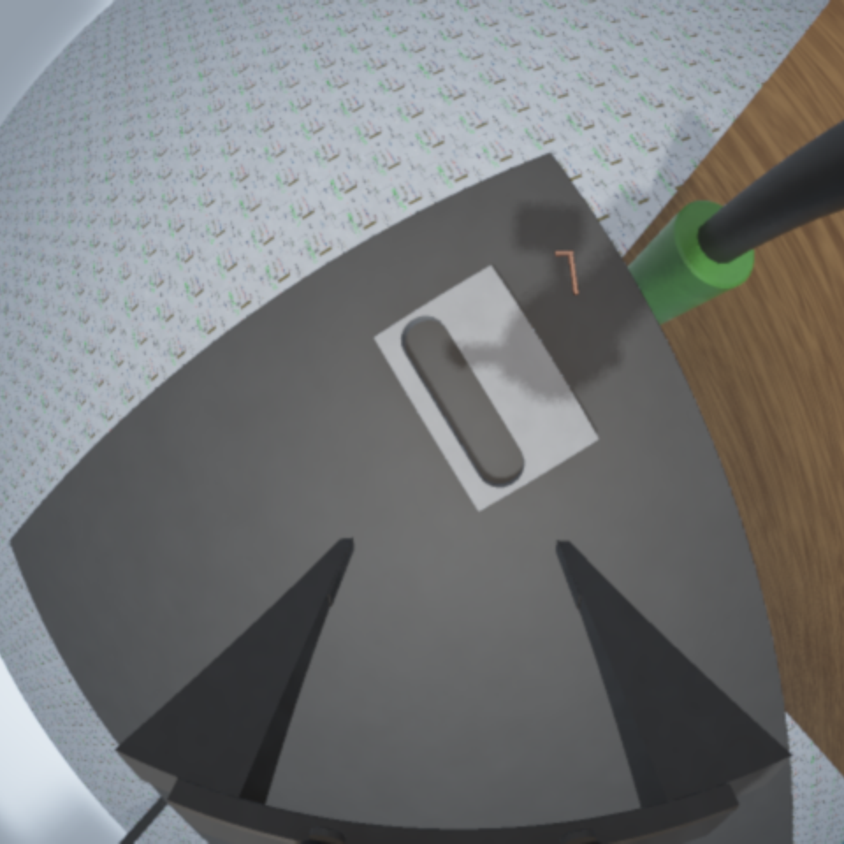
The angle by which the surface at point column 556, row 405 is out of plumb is 90°.
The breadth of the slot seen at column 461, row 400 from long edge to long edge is 4.0 centimetres.
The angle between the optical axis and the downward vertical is 10°.
